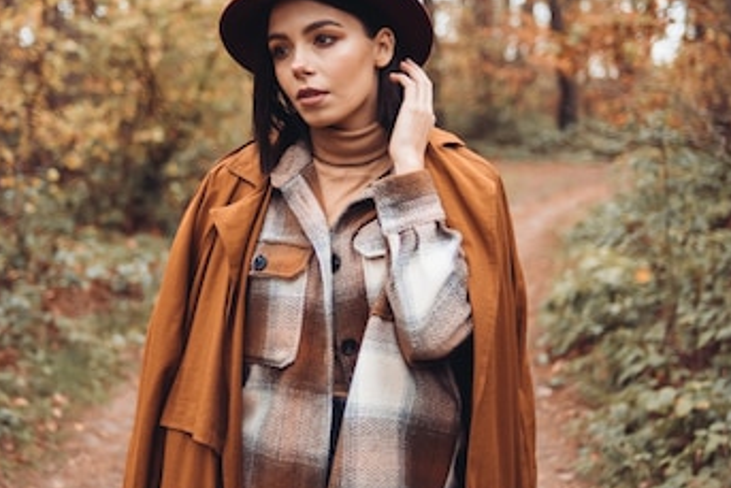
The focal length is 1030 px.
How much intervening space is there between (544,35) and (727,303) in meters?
3.69

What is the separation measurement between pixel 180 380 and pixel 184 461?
18cm

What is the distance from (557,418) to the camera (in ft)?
22.6

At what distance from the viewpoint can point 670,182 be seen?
9.13m

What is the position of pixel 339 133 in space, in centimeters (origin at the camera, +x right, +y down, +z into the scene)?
(-6, -26, 245)

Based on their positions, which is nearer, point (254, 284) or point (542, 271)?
point (254, 284)

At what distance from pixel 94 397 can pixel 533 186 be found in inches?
370

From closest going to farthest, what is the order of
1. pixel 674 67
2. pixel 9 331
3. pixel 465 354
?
pixel 465 354 < pixel 9 331 < pixel 674 67

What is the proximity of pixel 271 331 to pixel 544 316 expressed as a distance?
6514 mm

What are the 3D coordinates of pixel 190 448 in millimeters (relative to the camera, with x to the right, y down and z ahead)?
(-388, 452, 2291)

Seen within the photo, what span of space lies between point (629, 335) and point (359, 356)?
5054mm

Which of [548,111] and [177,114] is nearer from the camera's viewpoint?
[177,114]

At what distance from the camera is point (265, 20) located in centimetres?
249

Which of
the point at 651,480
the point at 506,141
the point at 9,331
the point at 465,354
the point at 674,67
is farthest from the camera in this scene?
the point at 506,141

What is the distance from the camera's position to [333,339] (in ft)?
7.53

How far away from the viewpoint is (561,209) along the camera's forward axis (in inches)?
496

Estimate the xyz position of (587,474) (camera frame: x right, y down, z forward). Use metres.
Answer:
(1.23, 1.28, 5.92)

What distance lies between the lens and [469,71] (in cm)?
1976

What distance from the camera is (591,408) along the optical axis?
6.77m

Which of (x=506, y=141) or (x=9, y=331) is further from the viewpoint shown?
(x=506, y=141)

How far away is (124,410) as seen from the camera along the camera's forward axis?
22.8 feet

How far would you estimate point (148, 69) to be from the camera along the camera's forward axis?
969 centimetres

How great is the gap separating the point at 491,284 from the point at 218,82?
814cm
